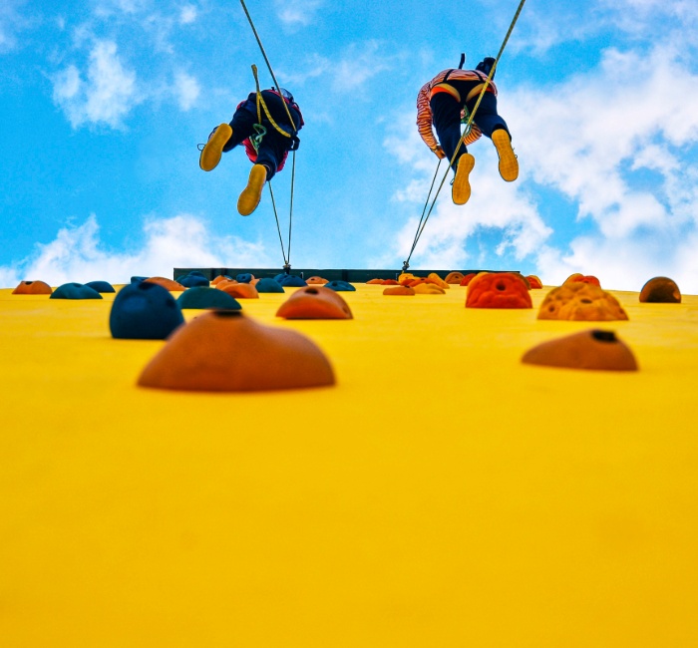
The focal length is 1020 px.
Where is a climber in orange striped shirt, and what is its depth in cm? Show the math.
Pixel: (448, 123)
Opposite edges: (448, 70), (467, 201)
Size in pixels = sqrt((467 - 448)^2 + (201 - 70)^2) = 132 px
Real size ≈ 64.0 cm
Depth = focal length * real size / size in pixels = 1020 * 64.0 / 132 = 494.5 cm
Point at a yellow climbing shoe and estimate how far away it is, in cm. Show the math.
Pixel: (506, 156)
Opposite edges: (499, 129), (513, 181)
Size in pixels = sqrt((513 - 499)^2 + (181 - 129)^2) = 54 px
Real size ≈ 23.6 cm
Depth = focal length * real size / size in pixels = 1020 * 23.6 / 54 = 445.8 cm
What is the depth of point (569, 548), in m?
1.400
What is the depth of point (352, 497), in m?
1.441
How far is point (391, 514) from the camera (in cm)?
142.4
